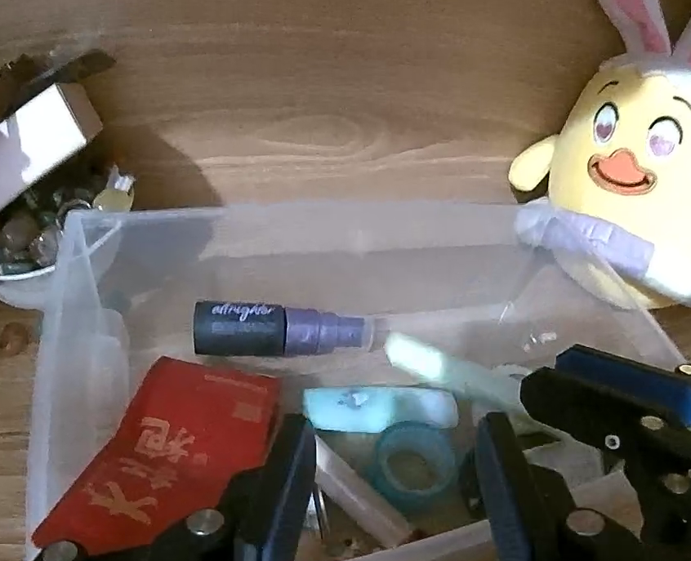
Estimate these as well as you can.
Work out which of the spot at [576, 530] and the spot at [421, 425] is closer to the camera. spot at [576, 530]
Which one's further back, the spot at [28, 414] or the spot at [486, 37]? spot at [486, 37]
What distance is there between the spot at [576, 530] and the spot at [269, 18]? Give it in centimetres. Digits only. 28.5
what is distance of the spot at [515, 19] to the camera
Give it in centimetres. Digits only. 29.7
